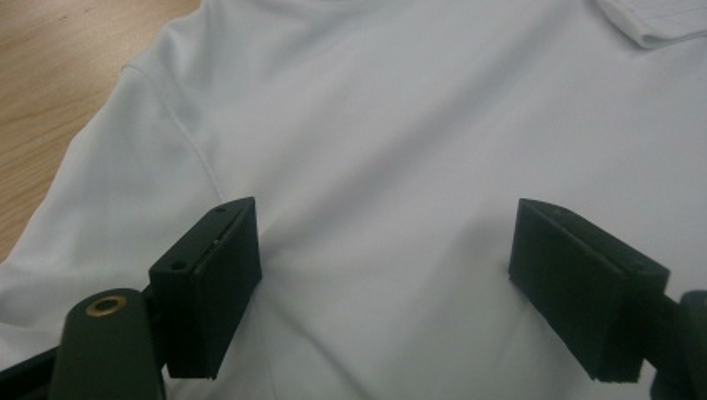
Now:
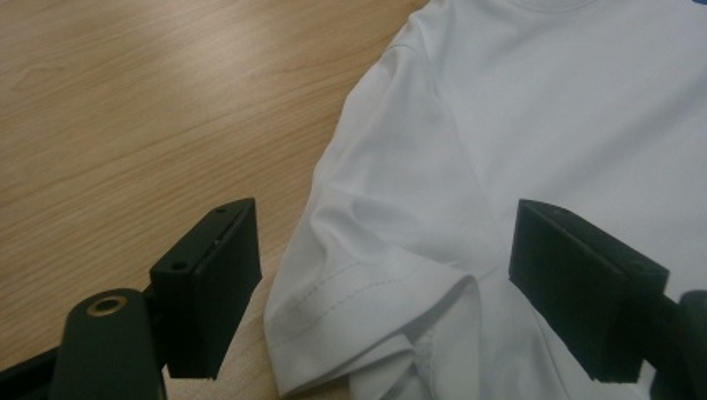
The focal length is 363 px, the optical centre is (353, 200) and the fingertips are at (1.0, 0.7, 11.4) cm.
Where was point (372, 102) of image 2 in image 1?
[86, 144]
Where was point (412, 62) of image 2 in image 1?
[137, 85]
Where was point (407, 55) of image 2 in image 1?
[129, 78]
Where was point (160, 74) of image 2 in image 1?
out of view
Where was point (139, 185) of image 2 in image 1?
out of view
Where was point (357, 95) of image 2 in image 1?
[76, 146]
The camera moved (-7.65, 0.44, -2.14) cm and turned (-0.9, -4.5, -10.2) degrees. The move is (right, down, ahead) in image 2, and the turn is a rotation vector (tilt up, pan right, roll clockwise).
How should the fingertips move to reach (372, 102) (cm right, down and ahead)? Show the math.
Same point in image 1: (86, 144)
Lens distortion: small
With the camera's turn undone = (86, 144) rotated by (0.9, 4.5, 10.2) degrees = (140, 99)
Parallax in x = 140 - 372 = -232 px
Pixels from centre = 140 - 353 = -213 px
Depth = (focal length * move right - pixels from centre * move ahead) / parallax = (363 * (-7.65) - (-213) * (-2.14)) / (-232) = (-2776.95 - 455.82) / (-232) = -3232.77 / (-232) = 13.9 cm
Right of the camera = (x - centre x) * depth / focal length = (372 - 353) * 13.9 / 363 = 0.7 cm
Down from the camera = (y - centre y) * depth / focal length = (102 - 200) * 13.9 / 363 = -3.8 cm
Offset = (right, down, depth) - fingertips = (0.7, -3.8, 13.9) - (1.0, 0.7, 11.4) = (-0.3, -4.5, 2.5) cm
Between the fingers? no
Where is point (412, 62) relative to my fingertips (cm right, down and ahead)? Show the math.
Same point in image 1: (137, 85)
Lens distortion: small
With the camera's turn undone = (137, 85) rotated by (0.9, 4.5, 10.2) degrees = (196, 51)
Parallax in x = 196 - 412 = -216 px
Pixels from centre = 196 - 353 = -157 px
Depth = (focal length * move right - pixels from centre * move ahead) / parallax = (363 * (-7.65) - (-157) * (-2.14)) / (-216) = (-2776.95 - 335.98) / (-216) = -3112.93 / (-216) = 14.4 cm
Right of the camera = (x - centre x) * depth / focal length = (412 - 353) * 14.4 / 363 = 2.3 cm
Down from the camera = (y - centre y) * depth / focal length = (62 - 200) * 14.4 / 363 = -5.5 cm
Offset = (right, down, depth) - fingertips = (2.3, -5.5, 14.4) - (1.0, 0.7, 11.4) = (1.3, -6.2, 3.0) cm
Between the fingers? no
